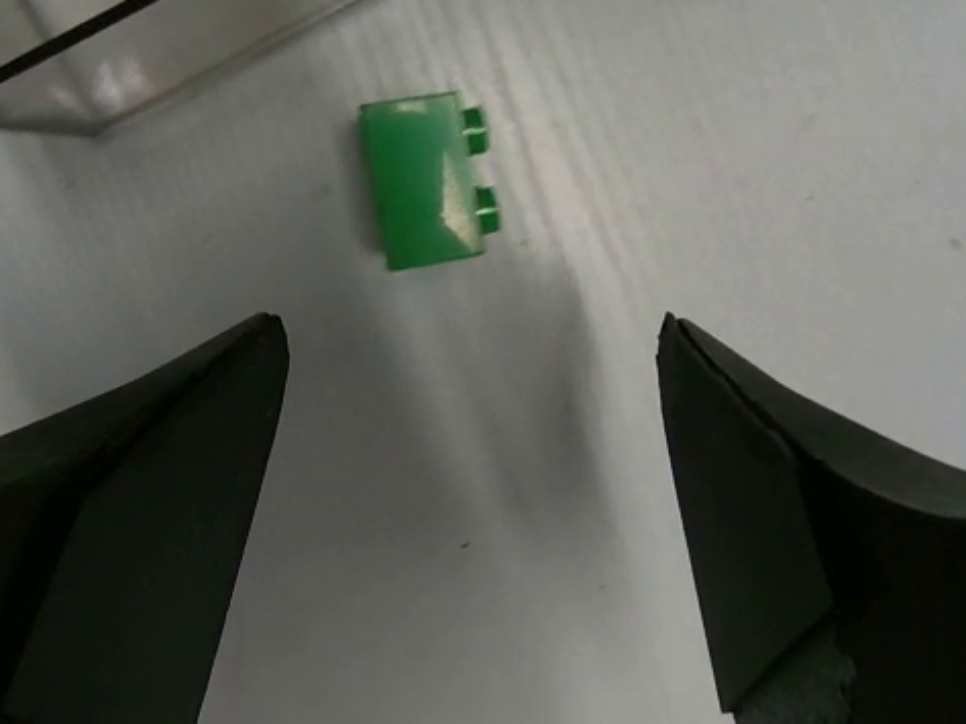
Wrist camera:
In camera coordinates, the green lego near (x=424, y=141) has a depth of 14.9cm.
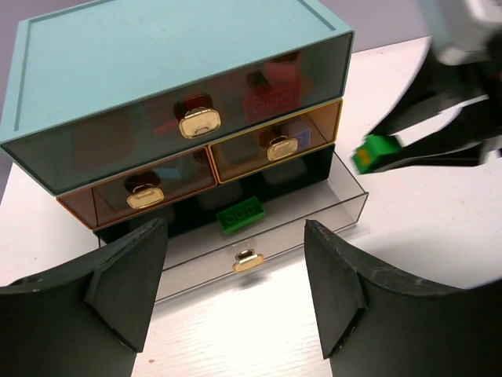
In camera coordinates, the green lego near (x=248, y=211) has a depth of 44.1cm.
